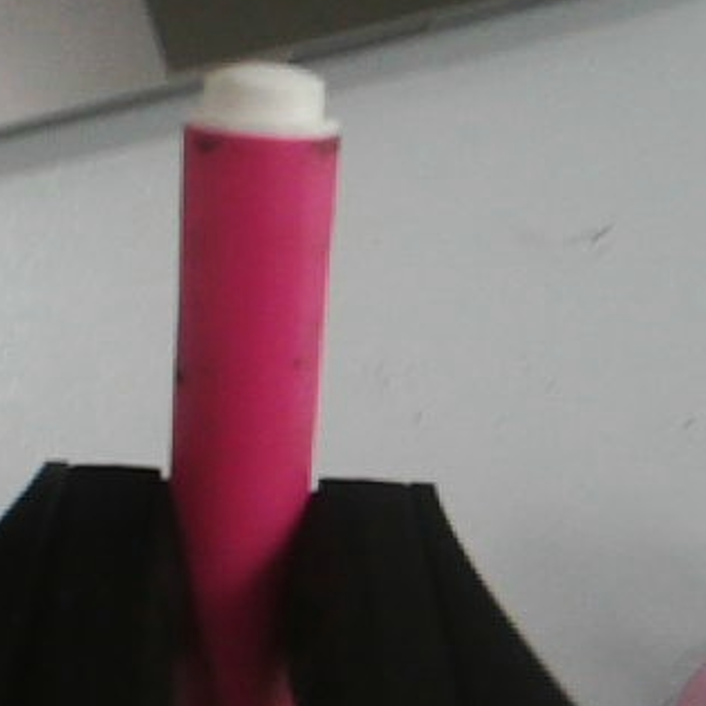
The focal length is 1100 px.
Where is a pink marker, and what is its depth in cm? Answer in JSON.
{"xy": [263, 144], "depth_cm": 9.5}
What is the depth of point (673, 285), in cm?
37.0
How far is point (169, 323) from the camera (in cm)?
35.3
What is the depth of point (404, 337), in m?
0.356
